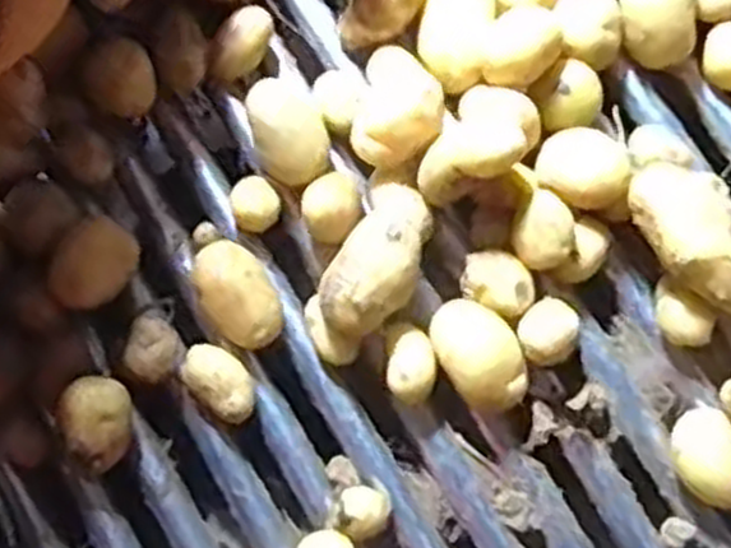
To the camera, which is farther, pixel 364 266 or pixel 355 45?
pixel 355 45

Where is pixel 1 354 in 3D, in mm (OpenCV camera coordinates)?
(-170, 38, 466)

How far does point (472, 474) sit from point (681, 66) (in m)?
0.231

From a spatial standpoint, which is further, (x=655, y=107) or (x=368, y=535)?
(x=655, y=107)

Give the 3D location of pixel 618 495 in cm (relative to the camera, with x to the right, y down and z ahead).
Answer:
(12.0, 10.5, 48.9)

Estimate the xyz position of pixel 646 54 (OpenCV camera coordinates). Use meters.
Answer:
(0.140, -0.110, 0.515)

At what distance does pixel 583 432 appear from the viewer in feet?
1.612

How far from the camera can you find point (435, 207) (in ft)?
1.626

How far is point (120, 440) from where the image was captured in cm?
46.6

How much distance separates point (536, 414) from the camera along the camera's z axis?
490mm

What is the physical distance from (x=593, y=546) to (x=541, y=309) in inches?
4.64

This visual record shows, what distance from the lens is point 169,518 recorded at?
0.478 m

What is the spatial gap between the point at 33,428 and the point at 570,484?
259mm

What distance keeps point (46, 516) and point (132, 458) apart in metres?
0.050

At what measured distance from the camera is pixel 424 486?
0.496 metres

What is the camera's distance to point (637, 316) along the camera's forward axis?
51.0 cm

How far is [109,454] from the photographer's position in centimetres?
46.3

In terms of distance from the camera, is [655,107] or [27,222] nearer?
[27,222]

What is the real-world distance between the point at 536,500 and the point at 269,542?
0.129 metres

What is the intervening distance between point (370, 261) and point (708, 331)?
0.166 m

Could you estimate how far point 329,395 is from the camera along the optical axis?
49.5 centimetres
